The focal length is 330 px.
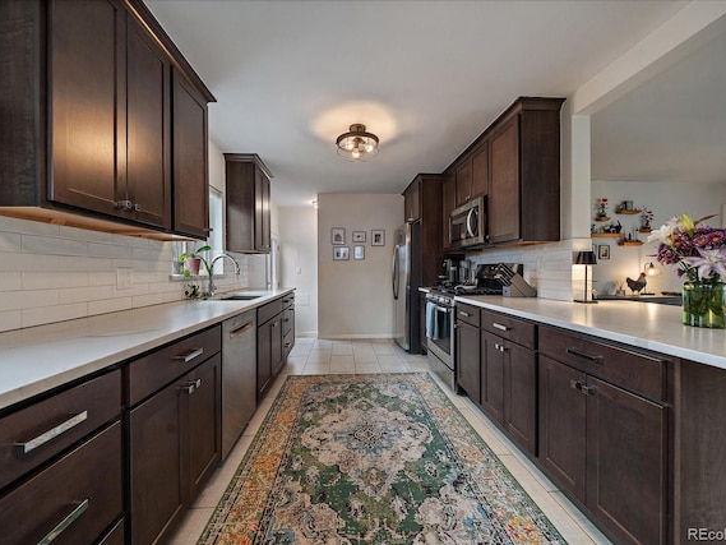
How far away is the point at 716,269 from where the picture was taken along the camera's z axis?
4.08 feet

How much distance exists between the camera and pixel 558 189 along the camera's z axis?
2521 mm

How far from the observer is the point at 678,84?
2.37 meters

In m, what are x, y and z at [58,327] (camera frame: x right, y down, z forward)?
(-1.26, 0.23, 1.34)

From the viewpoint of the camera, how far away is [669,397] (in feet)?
3.54

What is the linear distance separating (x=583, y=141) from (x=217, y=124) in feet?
9.66

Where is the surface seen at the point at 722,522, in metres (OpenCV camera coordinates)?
(1.15, 0.80, 1.04)

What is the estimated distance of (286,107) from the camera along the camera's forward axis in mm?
2528

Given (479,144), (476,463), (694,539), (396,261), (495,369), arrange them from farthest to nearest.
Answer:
(396,261) → (479,144) → (495,369) → (476,463) → (694,539)

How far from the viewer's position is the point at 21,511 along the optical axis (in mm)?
679

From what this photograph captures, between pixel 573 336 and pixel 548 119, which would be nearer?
pixel 573 336

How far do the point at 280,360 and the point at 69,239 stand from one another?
2.19m

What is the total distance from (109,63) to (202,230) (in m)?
1.07

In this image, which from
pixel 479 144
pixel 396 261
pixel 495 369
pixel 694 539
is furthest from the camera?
pixel 396 261

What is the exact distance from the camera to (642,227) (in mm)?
4865

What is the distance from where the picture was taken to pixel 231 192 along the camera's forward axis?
357 cm

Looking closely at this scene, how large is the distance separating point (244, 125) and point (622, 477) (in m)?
3.30

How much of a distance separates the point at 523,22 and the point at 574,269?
1.61 m

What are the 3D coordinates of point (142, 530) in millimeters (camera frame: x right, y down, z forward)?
(-732, 855, 1080)

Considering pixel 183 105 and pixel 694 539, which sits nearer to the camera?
pixel 694 539

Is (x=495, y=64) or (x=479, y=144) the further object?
(x=479, y=144)

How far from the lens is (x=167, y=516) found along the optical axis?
1244 mm

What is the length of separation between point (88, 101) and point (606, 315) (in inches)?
99.5
